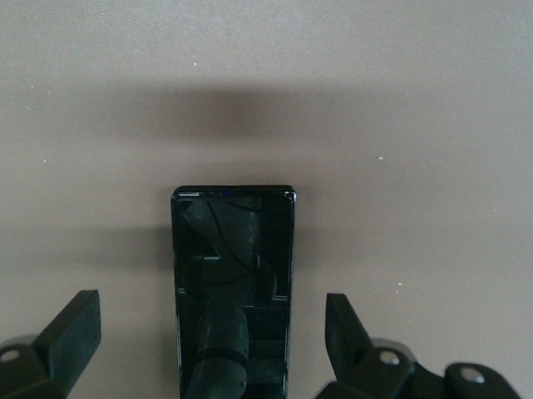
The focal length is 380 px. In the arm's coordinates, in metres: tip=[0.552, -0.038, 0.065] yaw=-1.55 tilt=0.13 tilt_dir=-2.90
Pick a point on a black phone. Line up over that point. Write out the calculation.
Black phone: at (232, 231)
Spot straight below the gripper: (219, 241)
Error right in the image ≈ 0.007 m
Error up in the image ≈ 0.007 m
Image right, in the arm's axes = (cos(yaw), sin(yaw)) = (cos(-1.55), sin(-1.55)) = (0.021, -1.000)
Image up, in the arm's axes = (-sin(yaw), cos(yaw)) = (1.000, 0.021)
Move = error right × image right + error up × image up = 0.007 × (0.021, -1.000) + 0.007 × (1.000, 0.021) = (0.007, -0.007) m
Target = tip + move = (0.552, -0.038) + (0.007, -0.007) = (0.559, -0.045) m
Distance to move = √(0.007² + (-0.007)²) = 0.010 m
Already lined up (within 0.02 m)? 0.010 < 0.02, so yes
